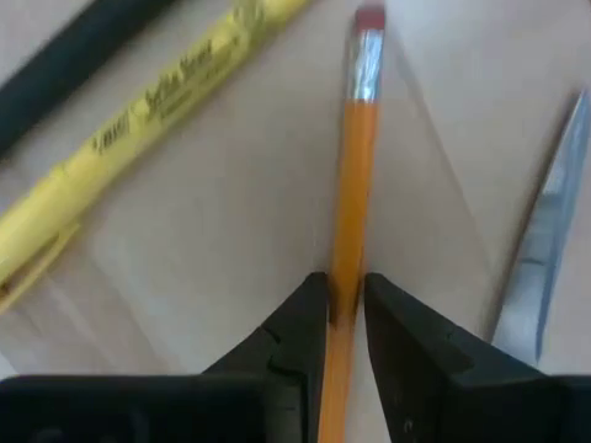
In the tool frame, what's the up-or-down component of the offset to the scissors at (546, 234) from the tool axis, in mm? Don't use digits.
Up nineteen millimetres
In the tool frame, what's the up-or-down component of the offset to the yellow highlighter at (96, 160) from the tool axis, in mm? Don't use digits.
Up thirty-nine millimetres
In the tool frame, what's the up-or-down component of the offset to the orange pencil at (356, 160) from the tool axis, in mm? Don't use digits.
Up thirty-seven millimetres
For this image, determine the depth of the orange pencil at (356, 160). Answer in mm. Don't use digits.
Ninety millimetres
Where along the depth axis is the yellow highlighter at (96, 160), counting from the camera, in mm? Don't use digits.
Eighty-three millimetres
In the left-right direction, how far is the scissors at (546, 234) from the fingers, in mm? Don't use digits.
Right forty-eight millimetres
